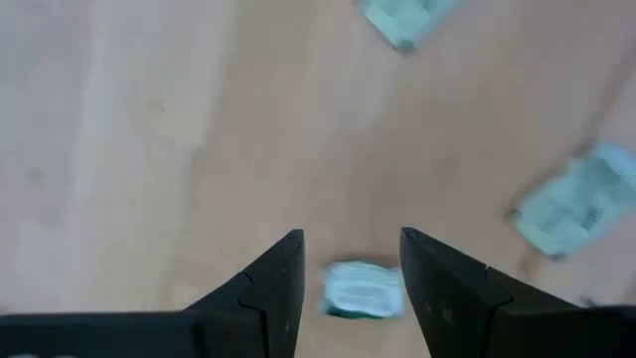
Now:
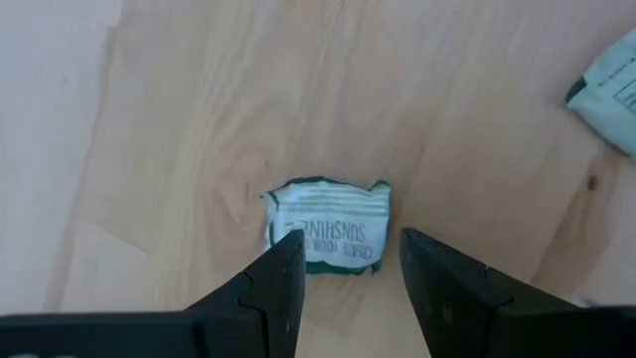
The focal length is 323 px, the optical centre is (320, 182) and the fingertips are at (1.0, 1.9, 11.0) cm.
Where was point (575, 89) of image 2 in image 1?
[515, 216]
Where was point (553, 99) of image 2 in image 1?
[497, 214]
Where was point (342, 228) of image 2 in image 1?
[372, 292]
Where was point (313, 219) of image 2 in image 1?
[354, 285]
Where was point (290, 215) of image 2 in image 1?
[338, 285]
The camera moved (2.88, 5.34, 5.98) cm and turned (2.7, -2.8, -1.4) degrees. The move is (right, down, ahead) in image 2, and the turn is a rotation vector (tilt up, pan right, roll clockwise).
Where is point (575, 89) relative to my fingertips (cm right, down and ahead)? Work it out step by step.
Same point in image 1: (515, 216)
Lens distortion: small
Without the rotation = (515, 216) rotated by (-2.7, 2.8, 1.4) degrees = (537, 238)
Disparity in y = 238 - 89 = 149 px
Pixels from centre = 238 - 182 = 56 px
Depth = (focal length · move down - pixels from centre · move ahead) / disparity = (323 · 5.34 - 56 · 5.98) / 149 = (1724.82 - 334.88) / 149 = 1389.94 / 149 = 9.3 cm
Right of the camera = (x - centre x) · depth / focal length = (575 - 320) · 9.3 / 323 = 7.3 cm
Down from the camera = (y - centre y) · depth / focal length = (89 - 182) · 9.3 / 323 = -2.7 cm
Offset = (right, down, depth) - fingertips = (7.3, -2.7, 9.3) - (1.0, 1.9, 11.0) = (6.3, -4.6, -1.7) cm
If I closed now, would that point be between the fingertips? no
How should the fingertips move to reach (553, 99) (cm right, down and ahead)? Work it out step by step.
Same point in image 1: (497, 214)
Lens distortion: small
Without the rotation = (497, 214) rotated by (-2.7, 2.8, 1.4) degrees = (518, 235)
Disparity in y = 235 - 99 = 136 px
Pixels from centre = 235 - 182 = 53 px
Depth = (focal length · move down - pixels from centre · move ahead) / disparity = (323 · 5.34 - 53 · 5.98) / 136 = (1724.82 - 316.94) / 136 = 1407.88 / 136 = 10.4 cm
Right of the camera = (x - centre x) · depth / focal length = (553 - 320) · 10.4 / 323 = 7.5 cm
Down from the camera = (y - centre y) · depth / focal length = (99 - 182) · 10.4 / 323 = -2.7 cm
Offset = (right, down, depth) - fingertips = (7.5, -2.7, 10.4) - (1.0, 1.9, 11.0) = (6.5, -4.6, -0.6) cm
If I closed now, would that point be between the fingertips? no
